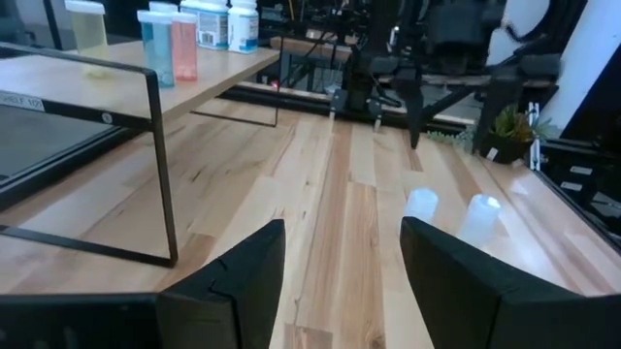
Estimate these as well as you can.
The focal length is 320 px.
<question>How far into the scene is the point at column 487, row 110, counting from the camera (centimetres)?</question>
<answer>Roughly 31.5 cm.</answer>
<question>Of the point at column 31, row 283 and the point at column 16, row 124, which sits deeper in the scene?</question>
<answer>the point at column 16, row 124</answer>
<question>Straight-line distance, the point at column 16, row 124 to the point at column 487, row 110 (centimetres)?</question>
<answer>Approximately 249.2 cm.</answer>
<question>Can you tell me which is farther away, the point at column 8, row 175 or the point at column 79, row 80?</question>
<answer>My answer is the point at column 8, row 175.</answer>
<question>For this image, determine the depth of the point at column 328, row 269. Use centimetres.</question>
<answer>Roughly 32.1 cm from the viewpoint.</answer>
